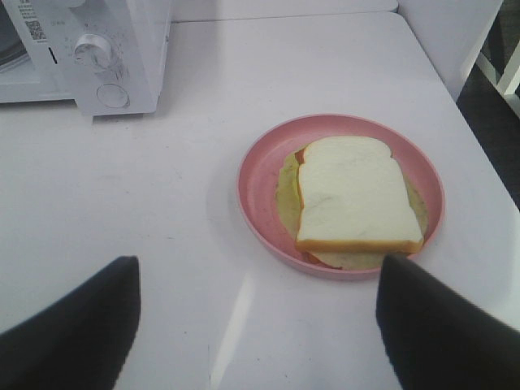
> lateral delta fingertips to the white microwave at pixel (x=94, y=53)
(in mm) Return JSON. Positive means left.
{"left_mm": 165}
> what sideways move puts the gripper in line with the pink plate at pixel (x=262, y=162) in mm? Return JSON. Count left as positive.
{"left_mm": -10}
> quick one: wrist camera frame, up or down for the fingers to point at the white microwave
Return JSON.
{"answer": "up"}
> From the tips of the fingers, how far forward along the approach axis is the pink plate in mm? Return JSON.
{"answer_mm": 336}
